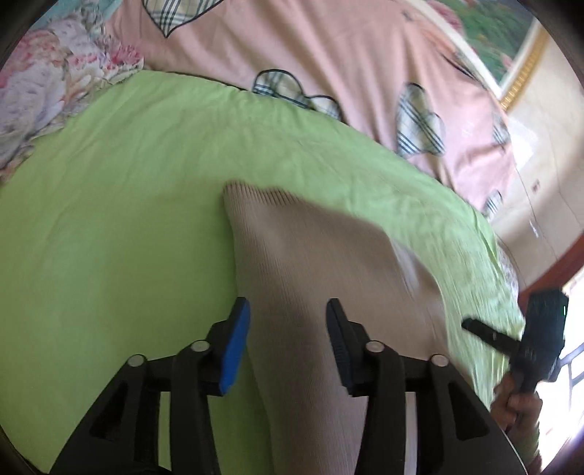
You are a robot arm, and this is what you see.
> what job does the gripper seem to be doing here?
handling or folding cloth
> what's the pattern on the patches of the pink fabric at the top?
The patches have a dark and white checked pattern.
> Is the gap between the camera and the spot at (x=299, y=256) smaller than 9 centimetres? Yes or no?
no
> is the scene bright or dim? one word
bright
